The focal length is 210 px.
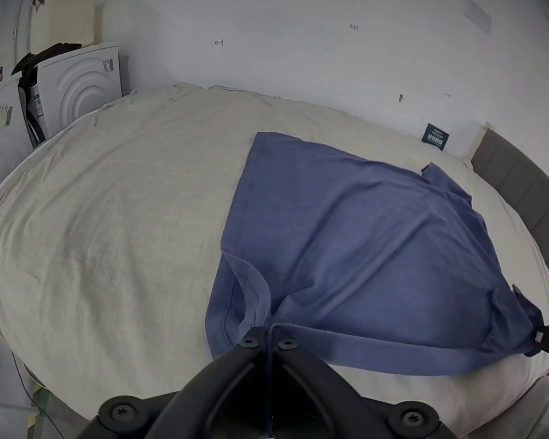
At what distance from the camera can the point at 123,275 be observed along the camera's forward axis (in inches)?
6.92

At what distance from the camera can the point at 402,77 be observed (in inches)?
30.98

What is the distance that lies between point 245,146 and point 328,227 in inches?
9.56

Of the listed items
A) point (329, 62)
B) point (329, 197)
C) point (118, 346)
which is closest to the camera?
point (118, 346)

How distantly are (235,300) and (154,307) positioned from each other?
0.079 metres

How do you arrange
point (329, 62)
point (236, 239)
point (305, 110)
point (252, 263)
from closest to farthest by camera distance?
point (252, 263)
point (236, 239)
point (305, 110)
point (329, 62)

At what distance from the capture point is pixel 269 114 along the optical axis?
59.1cm

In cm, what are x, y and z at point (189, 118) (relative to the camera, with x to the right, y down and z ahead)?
(-22.8, -28.0, 49.8)

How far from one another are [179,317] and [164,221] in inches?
4.96

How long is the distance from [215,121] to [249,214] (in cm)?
35.6

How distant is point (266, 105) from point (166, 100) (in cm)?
38.3

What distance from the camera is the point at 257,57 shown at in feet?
2.816

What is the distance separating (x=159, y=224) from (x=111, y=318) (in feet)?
0.412

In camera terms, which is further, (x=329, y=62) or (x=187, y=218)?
(x=329, y=62)

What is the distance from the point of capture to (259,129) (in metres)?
0.473

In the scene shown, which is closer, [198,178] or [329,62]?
[198,178]

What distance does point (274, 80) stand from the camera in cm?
93.1

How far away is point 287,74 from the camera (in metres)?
0.902

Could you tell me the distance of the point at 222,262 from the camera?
206mm

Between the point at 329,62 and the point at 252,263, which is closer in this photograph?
the point at 252,263

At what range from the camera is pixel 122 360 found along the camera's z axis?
0.118 meters

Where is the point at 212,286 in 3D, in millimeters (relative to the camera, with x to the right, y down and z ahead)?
(-61, 64, 189)

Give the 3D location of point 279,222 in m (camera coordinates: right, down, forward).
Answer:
(0.006, 0.004, 0.256)
